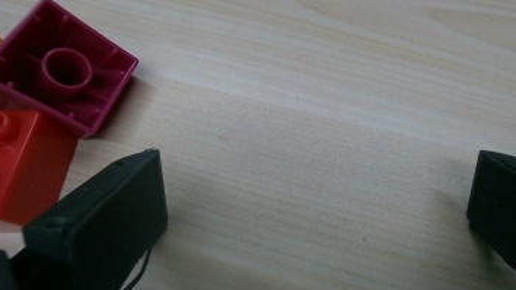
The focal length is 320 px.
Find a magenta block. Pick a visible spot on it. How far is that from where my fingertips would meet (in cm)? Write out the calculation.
Where the fingertips would meet: at (313, 158), depth ≈ 11.2 cm
Magenta block: at (56, 70), depth ≈ 10.2 cm
Ahead = object depth - fingertip depth = 10.2 - 11.2 = -1.0 cm
Right of the fingertips ≈ -8.4 cm
Down from the fingertips ≈ -2.9 cm
Distance = sqrt(ahead^2 + right^2 + down^2) = sqrt((-1.0)^2 + (-8.4)^2 + (-2.9)^2) = 8.9 cm
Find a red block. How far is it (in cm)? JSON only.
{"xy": [28, 146], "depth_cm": 8.8}
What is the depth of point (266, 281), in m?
0.090
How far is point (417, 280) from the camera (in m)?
0.090
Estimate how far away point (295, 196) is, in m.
0.101
